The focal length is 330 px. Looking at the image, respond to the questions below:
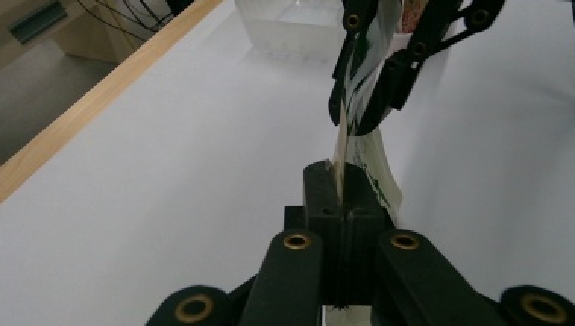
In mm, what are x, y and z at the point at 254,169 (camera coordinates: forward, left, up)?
(312, 31, -6)

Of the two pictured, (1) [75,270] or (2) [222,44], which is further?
(2) [222,44]

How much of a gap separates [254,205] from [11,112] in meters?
1.778

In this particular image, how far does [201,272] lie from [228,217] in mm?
50

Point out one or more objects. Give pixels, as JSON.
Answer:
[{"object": "clear plastic box", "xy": [292, 23]}, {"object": "cream packet", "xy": [369, 166]}]

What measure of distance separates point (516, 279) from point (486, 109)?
0.165 metres

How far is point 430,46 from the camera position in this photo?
5.37 inches

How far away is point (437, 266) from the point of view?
0.065m

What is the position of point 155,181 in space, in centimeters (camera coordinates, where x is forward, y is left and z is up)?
(32.4, 12.8, -1.8)

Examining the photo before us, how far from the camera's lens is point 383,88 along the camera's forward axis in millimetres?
151

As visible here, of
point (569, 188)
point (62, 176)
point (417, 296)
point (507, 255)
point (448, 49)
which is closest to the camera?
point (417, 296)

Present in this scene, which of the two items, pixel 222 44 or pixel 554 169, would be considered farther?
pixel 222 44

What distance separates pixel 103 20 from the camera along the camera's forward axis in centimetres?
142.8

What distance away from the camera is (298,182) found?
0.965 ft

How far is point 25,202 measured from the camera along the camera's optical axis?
335 millimetres

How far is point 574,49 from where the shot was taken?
34.0 centimetres

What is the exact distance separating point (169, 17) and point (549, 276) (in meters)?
1.855

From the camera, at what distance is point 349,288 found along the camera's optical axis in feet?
0.274
